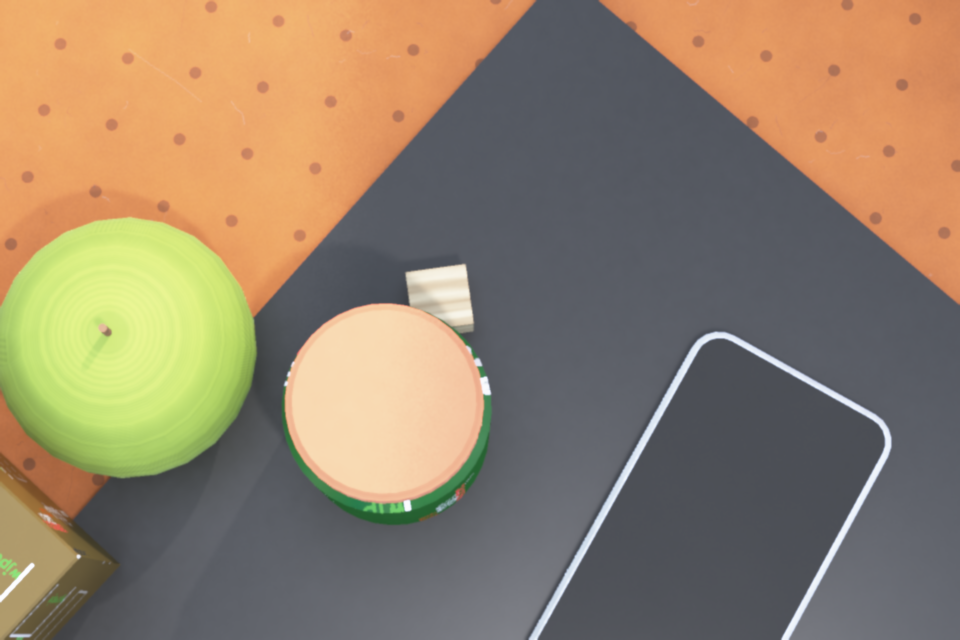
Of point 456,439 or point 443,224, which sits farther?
point 443,224

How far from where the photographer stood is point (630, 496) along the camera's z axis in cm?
74.0

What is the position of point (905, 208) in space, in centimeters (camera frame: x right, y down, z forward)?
(13.9, -3.6, 76.4)

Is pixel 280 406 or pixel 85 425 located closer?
pixel 85 425

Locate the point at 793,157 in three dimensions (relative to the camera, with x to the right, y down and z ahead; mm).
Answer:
(102, -53, 766)

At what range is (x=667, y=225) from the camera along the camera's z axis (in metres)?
0.760

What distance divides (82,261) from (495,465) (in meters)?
0.150

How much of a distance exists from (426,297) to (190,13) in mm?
127

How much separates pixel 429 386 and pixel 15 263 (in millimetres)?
177

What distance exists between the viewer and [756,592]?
28.98 inches

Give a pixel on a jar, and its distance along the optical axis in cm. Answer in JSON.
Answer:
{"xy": [388, 413], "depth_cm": 65.2}

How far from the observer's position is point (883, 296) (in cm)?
75.7

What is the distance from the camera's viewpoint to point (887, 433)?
74.4 centimetres

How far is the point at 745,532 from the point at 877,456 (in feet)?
0.159

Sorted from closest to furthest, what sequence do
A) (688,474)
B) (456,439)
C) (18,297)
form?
(456,439), (18,297), (688,474)

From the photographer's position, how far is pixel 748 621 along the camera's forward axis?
0.735 m

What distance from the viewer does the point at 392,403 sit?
0.652 meters

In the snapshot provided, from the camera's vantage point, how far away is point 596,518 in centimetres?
74.4
